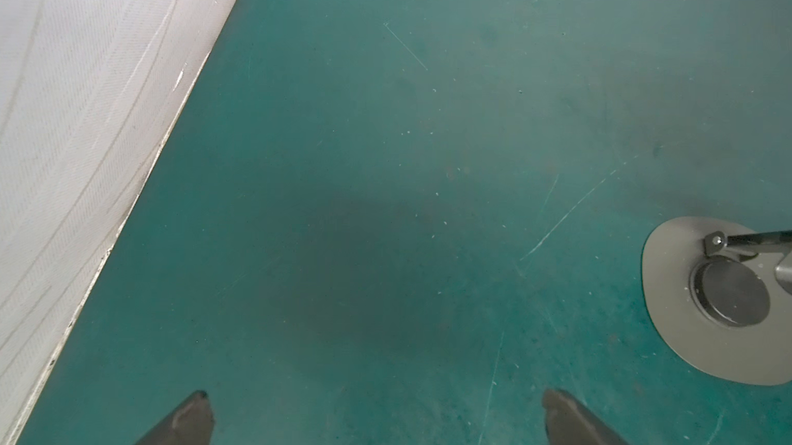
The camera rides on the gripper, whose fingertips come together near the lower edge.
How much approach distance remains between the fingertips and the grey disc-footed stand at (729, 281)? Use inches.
Around 3.5in
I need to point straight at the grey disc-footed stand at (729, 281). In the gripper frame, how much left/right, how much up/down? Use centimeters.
19.1cm to the right, then 2.4cm down
